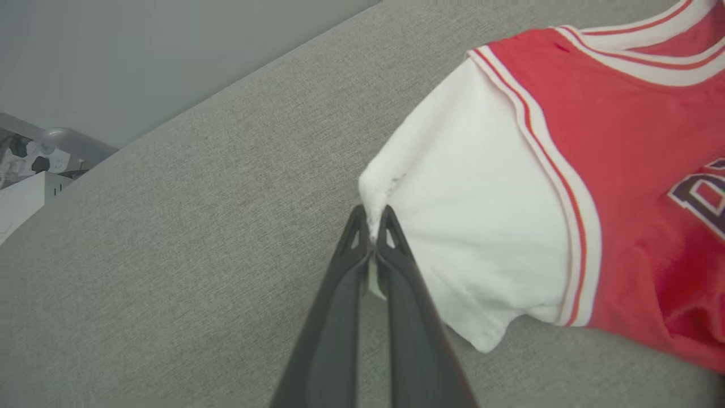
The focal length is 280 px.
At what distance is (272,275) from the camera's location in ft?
0.556

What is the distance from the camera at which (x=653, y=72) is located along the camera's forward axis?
0.543 feet

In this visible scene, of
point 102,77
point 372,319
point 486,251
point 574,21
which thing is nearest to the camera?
point 486,251

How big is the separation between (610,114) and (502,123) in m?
0.067

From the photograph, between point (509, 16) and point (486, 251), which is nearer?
point (486, 251)

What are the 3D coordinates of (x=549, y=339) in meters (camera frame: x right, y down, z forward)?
(0.099, 0.078, 0.144)

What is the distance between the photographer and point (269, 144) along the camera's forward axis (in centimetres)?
20.1

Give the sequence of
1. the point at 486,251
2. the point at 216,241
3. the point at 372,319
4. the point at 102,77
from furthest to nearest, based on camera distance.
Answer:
the point at 102,77 > the point at 216,241 > the point at 372,319 > the point at 486,251

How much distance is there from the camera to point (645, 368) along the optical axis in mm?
137

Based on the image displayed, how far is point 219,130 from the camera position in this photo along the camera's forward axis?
0.215 metres

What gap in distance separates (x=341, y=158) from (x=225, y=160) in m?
0.088

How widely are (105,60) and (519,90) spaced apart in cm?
47.7

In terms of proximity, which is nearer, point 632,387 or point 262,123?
point 632,387

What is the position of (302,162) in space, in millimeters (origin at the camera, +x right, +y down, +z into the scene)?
(-43, -22, 192)

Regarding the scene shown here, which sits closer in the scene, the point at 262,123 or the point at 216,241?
the point at 216,241

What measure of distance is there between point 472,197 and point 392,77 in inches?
4.77

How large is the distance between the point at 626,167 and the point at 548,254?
0.236ft

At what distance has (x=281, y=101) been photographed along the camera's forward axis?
21.6cm

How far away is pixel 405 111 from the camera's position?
0.196m

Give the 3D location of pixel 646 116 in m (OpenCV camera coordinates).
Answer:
(0.166, -0.046, 0.155)

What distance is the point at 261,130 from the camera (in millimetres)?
208

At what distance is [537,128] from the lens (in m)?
0.151

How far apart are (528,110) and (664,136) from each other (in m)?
0.081
